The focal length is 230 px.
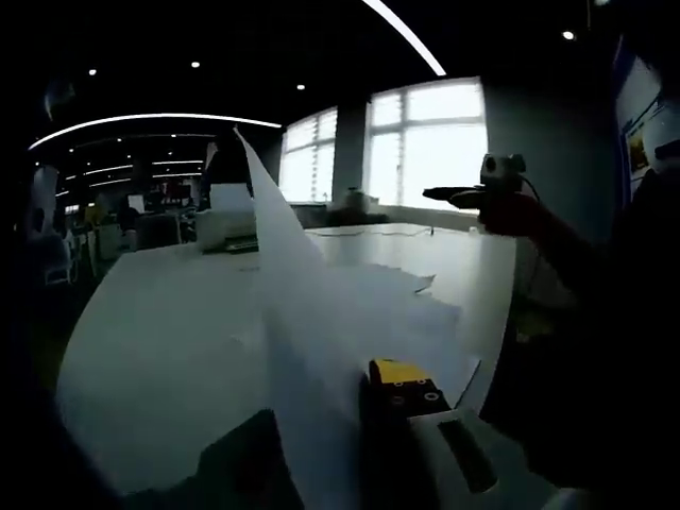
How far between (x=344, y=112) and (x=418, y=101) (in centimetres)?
118.9

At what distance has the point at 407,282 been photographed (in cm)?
49.4

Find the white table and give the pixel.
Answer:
(159, 329)

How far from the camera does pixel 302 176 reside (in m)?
3.81

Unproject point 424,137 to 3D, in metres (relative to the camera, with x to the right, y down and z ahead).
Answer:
(0.793, -1.449, 2.398)

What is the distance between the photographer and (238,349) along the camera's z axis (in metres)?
0.23

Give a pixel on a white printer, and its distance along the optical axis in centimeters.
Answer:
(230, 227), 73.8 centimeters

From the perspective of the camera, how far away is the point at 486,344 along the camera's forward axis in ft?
0.84

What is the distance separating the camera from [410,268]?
608mm

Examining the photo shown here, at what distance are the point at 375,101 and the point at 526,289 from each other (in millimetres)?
3128

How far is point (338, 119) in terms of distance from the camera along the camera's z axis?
120.80 inches

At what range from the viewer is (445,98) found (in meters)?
2.11

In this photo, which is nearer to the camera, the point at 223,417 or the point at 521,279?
the point at 223,417

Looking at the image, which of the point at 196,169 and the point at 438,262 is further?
the point at 196,169

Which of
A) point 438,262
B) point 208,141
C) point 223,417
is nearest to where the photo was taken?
point 223,417

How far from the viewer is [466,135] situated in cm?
206.7

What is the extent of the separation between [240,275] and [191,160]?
18.665 ft

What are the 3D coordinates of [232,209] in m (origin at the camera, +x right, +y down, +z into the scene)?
(-0.465, -0.171, 0.718)

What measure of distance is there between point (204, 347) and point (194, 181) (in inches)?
230.49
